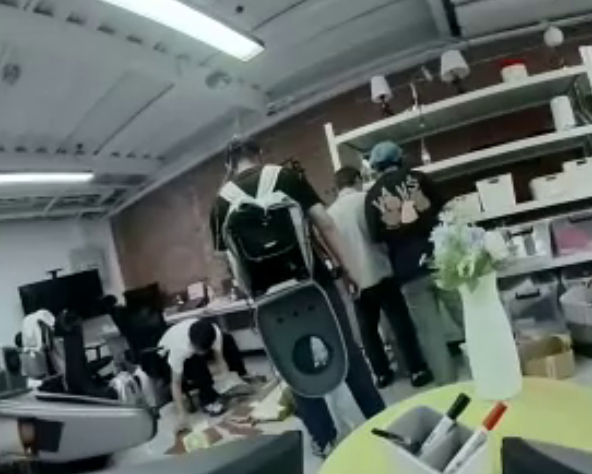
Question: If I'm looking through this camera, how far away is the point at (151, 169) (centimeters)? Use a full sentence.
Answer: From the viewpoint of this photo, the point at (151, 169) is 456 centimeters away.

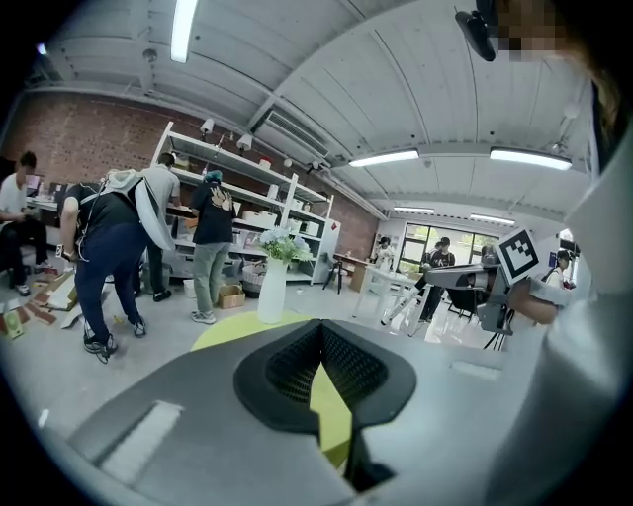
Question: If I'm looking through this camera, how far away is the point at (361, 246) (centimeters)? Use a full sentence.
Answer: From the viewpoint of this photo, the point at (361, 246) is 507 centimeters away.

